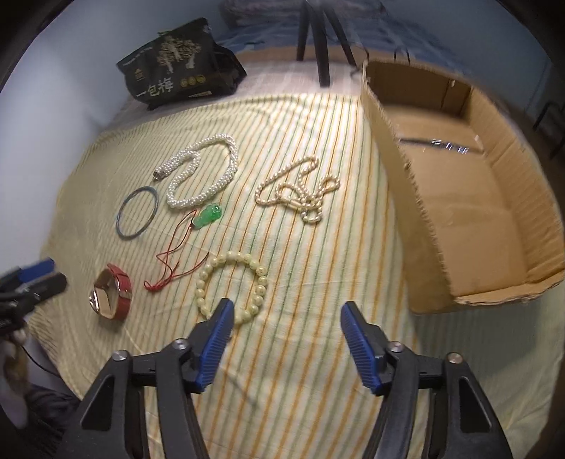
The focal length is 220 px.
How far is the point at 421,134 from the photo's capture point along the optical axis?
18.3cm

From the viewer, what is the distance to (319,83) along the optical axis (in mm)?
256

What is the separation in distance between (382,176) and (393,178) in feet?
0.105

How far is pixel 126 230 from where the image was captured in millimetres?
209

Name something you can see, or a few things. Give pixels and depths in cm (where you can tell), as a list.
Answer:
- bead bracelet (231, 286)
- open cardboard box (405, 169): 10.8 cm
- slim pearl strand (300, 192)
- watch (111, 296): 18.4 cm

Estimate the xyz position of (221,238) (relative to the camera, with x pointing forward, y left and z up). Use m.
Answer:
(0.181, 0.054, 0.006)

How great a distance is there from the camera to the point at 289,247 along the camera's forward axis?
168 mm

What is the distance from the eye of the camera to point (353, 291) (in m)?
0.149

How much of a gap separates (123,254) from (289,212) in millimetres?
193

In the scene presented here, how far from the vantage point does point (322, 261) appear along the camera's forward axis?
6.31 inches

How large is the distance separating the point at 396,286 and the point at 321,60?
31.8 cm

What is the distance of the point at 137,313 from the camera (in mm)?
171

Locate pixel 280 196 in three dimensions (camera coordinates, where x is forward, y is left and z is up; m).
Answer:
(0.181, 0.003, 0.041)

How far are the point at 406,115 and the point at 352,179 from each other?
5.20 inches

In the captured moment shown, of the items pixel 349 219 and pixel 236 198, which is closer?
pixel 349 219

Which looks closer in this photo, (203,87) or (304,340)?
(304,340)

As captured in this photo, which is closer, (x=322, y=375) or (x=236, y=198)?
(x=322, y=375)

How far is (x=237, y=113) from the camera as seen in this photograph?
243mm
